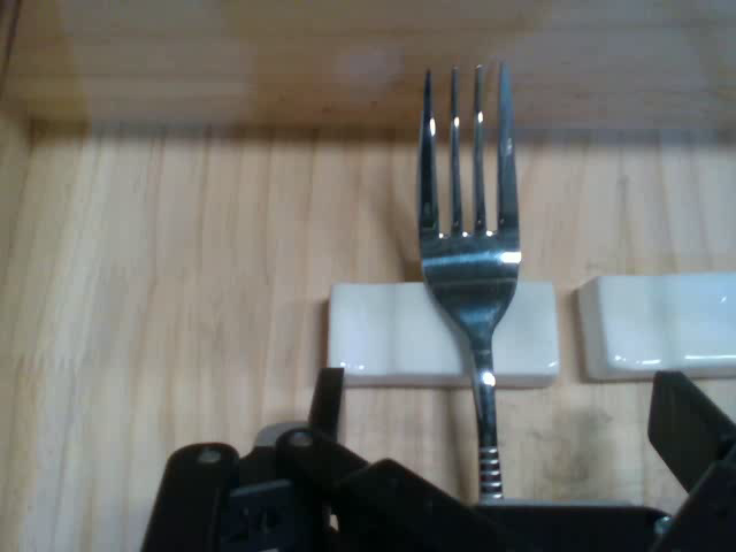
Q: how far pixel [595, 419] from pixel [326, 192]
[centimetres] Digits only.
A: 12.2
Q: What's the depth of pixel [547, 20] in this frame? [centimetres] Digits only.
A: 20.6
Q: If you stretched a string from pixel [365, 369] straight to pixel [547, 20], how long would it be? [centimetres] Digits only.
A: 11.9
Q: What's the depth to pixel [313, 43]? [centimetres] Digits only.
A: 21.9
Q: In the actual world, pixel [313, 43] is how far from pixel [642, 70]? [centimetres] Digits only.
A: 10.7
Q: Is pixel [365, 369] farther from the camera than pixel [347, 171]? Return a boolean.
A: False
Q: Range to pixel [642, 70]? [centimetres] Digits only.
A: 22.8
